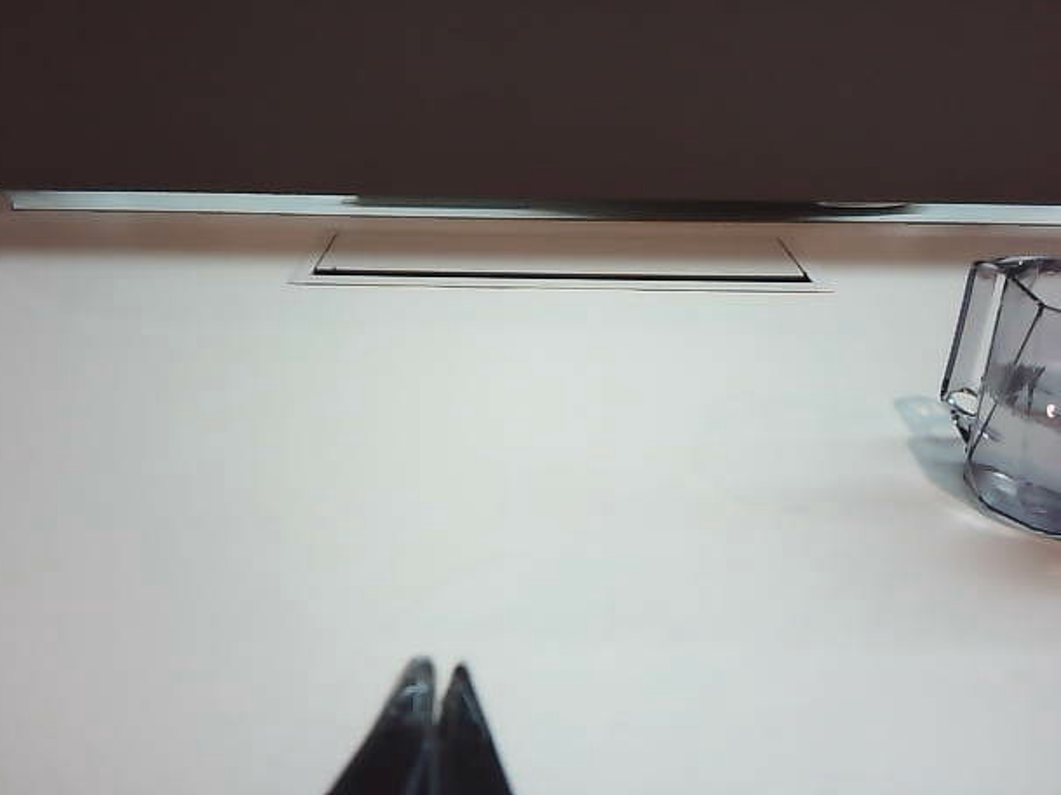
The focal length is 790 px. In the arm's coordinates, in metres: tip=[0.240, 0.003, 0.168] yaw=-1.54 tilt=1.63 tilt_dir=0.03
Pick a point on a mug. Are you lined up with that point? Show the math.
Mug: pixel (1013, 396)
Going straight down, the gripper lands: below the image
Offset right in the image: about 0.218 m
Offset up in the image: about 0.235 m
Image right, in the arm's axes = (cos(yaw), sin(yaw)) = (cos(-1.54), sin(-1.54)) = (0.031, -1.000)
Image up, in the arm's axes = (-sin(yaw), cos(yaw)) = (1.000, 0.031)
Move = offset right * image right + offset up * image up = 0.218 * (0.031, -1.000) + 0.235 * (1.000, 0.031) = (0.242, -0.211) m
Goal = tip + move = (0.240, 0.003) + (0.242, -0.211) = (0.482, -0.208) m
Length of the move = sqrt(0.242^2 + (-0.211)^2) = 0.321 m
Lined up (within 0.02 m)? 0.321 >= 0.02, so no
